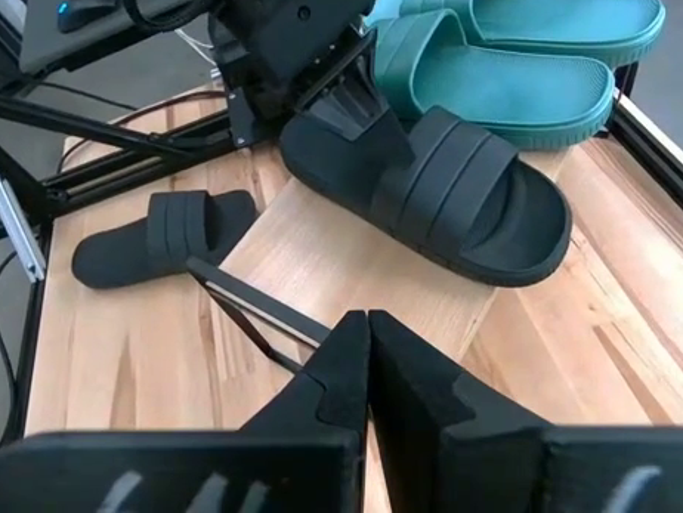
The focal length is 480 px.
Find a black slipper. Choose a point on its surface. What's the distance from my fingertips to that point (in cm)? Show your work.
Where the fingertips would meet: pixel (371, 328), depth ≈ 10.9 cm
Black slipper: pixel (444, 188), depth ≈ 29.9 cm
Ahead = object depth - fingertip depth = 29.9 - 10.9 = 19.0 cm
Right of the fingertips ≈ 6.4 cm
Down from the fingertips ≈ -5.5 cm
Total distance = √(ahead² + right² + down²) = √(19.0² + 6.4² + (-5.5)²) = 20.8 cm
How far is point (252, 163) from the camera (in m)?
0.67
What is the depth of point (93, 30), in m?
0.89
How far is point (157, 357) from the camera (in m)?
0.53
